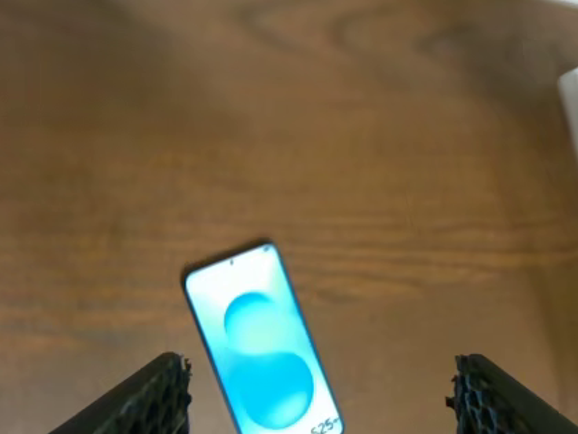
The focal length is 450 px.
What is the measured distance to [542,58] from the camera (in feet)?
1.793

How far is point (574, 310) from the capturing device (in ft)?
1.564

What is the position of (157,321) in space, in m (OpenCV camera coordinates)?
(-0.089, 0.071, 0.310)

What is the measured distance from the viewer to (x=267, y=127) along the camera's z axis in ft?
1.224

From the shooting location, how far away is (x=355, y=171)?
0.398 meters

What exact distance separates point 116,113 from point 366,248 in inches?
8.81

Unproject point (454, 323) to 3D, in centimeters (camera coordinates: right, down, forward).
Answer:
(15.6, 9.9, 40.8)

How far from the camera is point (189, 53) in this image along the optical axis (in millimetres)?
360

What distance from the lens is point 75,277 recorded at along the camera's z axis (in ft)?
0.975

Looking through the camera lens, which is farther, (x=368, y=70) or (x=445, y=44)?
(x=445, y=44)

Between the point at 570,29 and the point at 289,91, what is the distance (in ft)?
1.496

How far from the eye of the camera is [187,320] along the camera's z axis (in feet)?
1.043

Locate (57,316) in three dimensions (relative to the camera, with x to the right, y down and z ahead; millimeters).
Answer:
(-144, 62, 289)

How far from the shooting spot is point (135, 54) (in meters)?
0.343

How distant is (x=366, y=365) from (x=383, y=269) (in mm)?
83

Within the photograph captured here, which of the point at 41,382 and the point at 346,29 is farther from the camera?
the point at 346,29

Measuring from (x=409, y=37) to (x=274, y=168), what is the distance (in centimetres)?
22.0

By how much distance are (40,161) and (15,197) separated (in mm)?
28

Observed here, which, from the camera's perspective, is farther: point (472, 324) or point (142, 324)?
point (472, 324)

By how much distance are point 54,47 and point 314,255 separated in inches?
9.48

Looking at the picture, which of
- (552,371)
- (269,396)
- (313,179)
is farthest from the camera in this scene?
(552,371)

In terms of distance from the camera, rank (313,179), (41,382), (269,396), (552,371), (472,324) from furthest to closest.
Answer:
(552,371) → (472,324) → (313,179) → (269,396) → (41,382)

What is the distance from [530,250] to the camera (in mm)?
467
